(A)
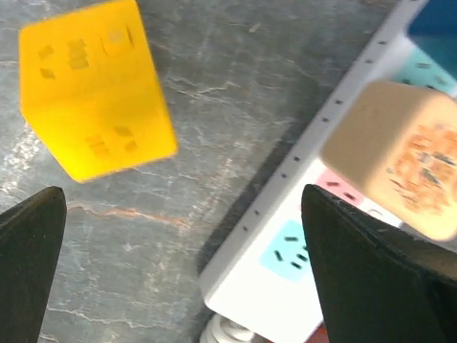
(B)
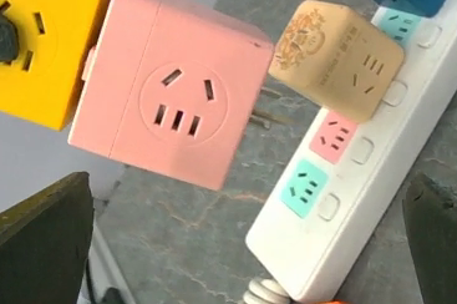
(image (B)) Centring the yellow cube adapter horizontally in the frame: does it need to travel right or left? left
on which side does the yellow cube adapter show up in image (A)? left
